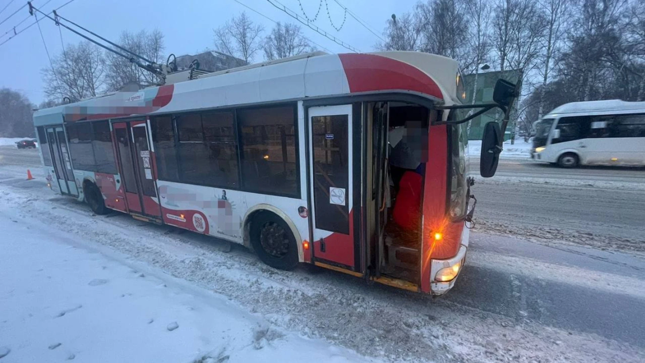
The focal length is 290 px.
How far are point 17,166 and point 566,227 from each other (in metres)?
28.4

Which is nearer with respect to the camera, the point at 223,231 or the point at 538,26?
the point at 223,231

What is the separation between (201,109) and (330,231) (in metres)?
2.91

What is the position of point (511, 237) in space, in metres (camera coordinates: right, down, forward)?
(3.58, 1.06, 5.48)

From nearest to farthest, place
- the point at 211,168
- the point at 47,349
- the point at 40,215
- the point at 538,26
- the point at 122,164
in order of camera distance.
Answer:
1. the point at 47,349
2. the point at 211,168
3. the point at 122,164
4. the point at 40,215
5. the point at 538,26

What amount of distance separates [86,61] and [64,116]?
1615 inches

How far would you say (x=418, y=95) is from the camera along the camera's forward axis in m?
2.97

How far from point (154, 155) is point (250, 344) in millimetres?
4347

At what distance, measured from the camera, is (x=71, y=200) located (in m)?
9.48

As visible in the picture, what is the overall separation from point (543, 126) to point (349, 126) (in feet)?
54.0

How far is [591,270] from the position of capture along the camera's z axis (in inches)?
166

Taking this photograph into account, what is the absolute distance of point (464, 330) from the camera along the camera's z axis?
306 cm

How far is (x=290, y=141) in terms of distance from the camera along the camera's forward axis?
150 inches

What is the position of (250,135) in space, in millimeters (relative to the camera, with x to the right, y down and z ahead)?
(-1046, -666, 4195)

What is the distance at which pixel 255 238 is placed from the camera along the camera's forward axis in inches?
182

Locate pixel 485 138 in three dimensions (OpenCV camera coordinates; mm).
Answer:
(1615, -425, 2867)

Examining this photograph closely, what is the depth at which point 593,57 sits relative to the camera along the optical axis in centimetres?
2423

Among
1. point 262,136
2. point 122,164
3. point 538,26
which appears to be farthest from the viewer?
point 538,26

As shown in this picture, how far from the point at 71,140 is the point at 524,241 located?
10.9 metres

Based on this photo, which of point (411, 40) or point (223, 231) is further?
point (411, 40)

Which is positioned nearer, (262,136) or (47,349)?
(47,349)

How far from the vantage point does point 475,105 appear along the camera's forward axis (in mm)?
2789

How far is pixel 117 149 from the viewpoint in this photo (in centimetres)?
641
